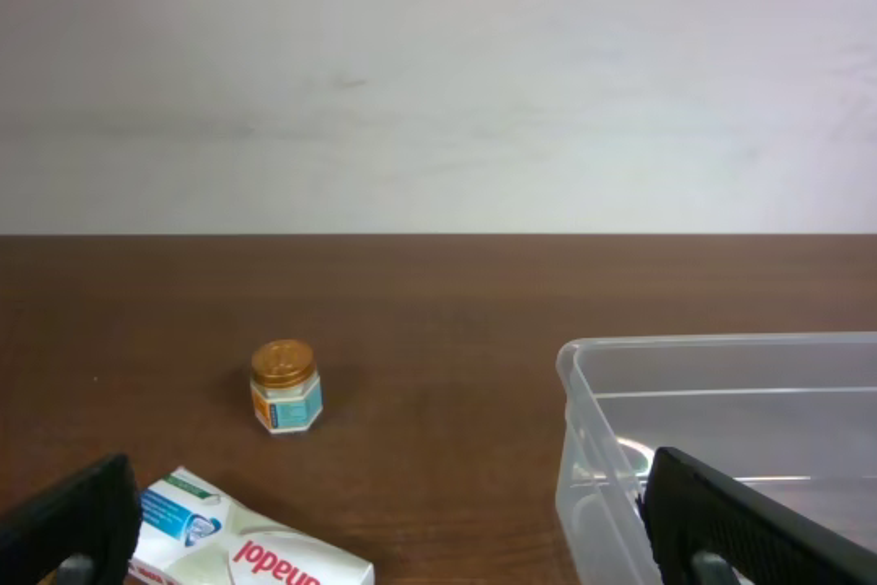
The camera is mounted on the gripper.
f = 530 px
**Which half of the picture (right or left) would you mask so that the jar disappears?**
left

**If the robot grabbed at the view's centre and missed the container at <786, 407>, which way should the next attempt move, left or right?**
right

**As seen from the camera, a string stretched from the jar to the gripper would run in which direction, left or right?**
right

